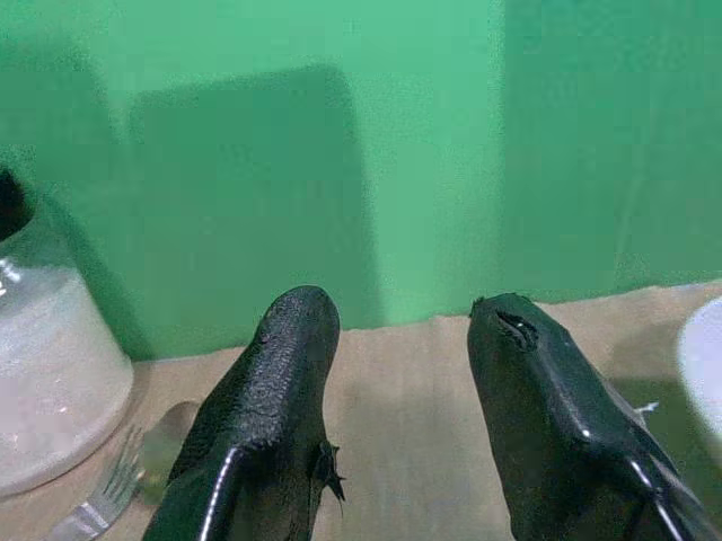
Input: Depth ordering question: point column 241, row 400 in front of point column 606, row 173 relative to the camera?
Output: Yes
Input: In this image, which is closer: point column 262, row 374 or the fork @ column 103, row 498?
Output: Point column 262, row 374
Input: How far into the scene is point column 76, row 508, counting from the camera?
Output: 253 millimetres
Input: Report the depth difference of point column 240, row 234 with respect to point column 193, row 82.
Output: 49 millimetres
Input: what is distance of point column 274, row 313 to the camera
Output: 82 millimetres
